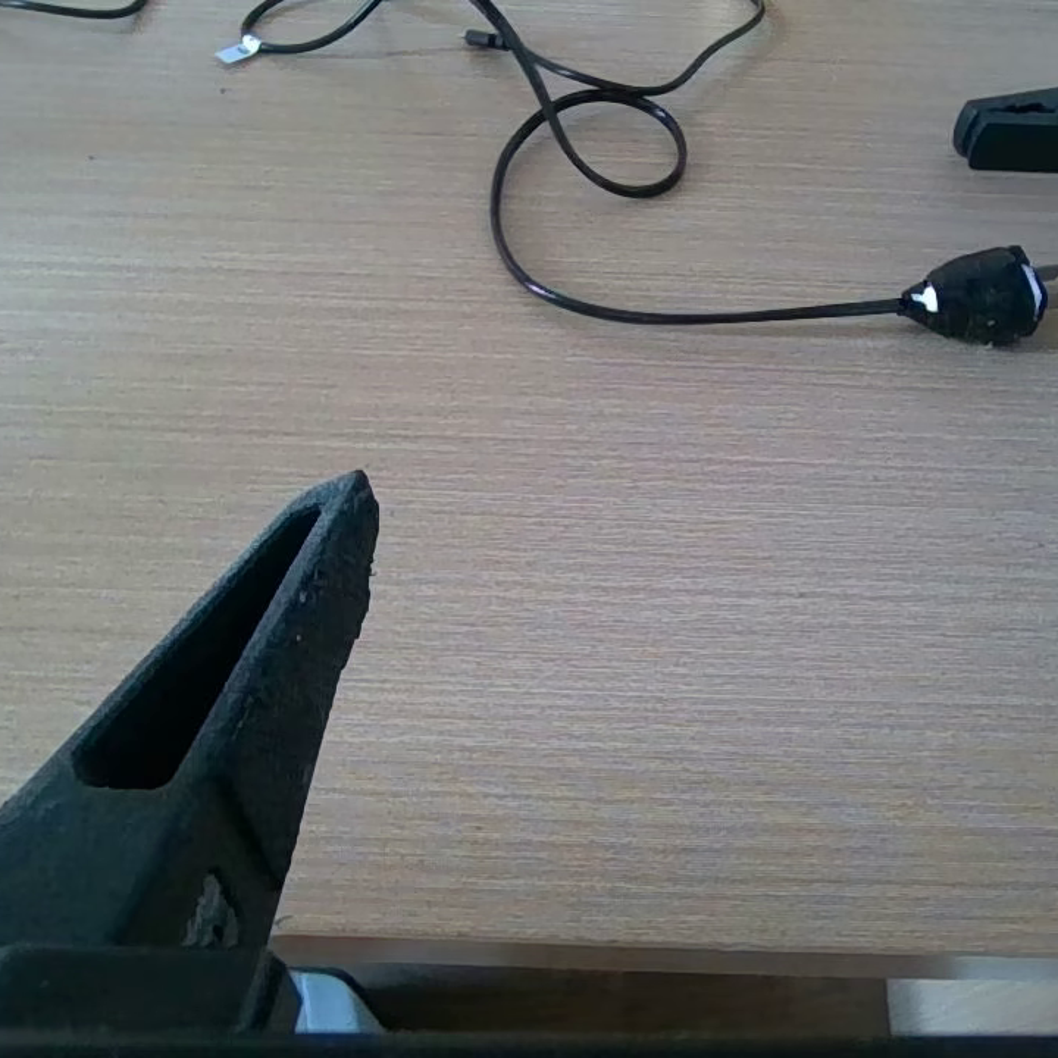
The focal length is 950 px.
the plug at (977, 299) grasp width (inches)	1.4
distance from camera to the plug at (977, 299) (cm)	34.5
